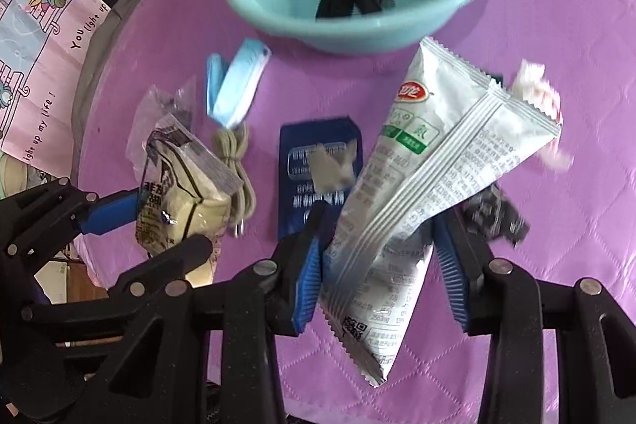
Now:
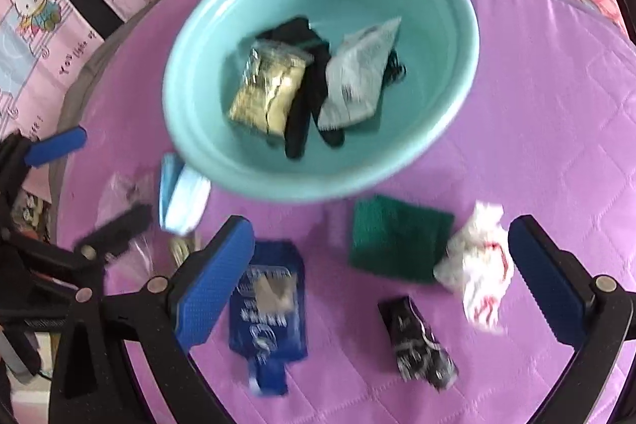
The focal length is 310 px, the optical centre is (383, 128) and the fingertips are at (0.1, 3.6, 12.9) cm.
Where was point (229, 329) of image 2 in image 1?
[278, 221]
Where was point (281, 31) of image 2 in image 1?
out of view
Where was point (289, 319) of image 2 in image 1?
[347, 194]
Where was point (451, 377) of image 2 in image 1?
[524, 231]
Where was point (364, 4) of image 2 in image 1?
out of view
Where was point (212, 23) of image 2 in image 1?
out of view
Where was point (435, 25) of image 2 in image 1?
out of view
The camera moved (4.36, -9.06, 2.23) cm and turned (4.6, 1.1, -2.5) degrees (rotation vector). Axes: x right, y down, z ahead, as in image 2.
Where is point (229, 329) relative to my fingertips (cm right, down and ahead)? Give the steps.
In image 1: (278, 221)
Lens distortion: too large to triangulate
Estimated depth ≈ 22.0 cm
Right of the camera ≈ -14.5 cm
Down from the camera ≈ 18.9 cm
Offset = (right, down, depth) - fingertips = (-14.5, 18.9, 22.0) - (0.1, 3.6, 12.9) = (-14.6, 15.3, 9.1) cm
Between the fingers? no
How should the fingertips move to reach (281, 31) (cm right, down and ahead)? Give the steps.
In image 1: out of view, so can't triangulate
Estimated depth ≈ 29.2 cm
Right of the camera ≈ -10.3 cm
Down from the camera ≈ -9.9 cm
Offset = (right, down, depth) - fingertips = (-10.3, -9.9, 29.2) - (0.1, 3.6, 12.9) = (-10.4, -13.5, 16.3) cm
Between the fingers? no
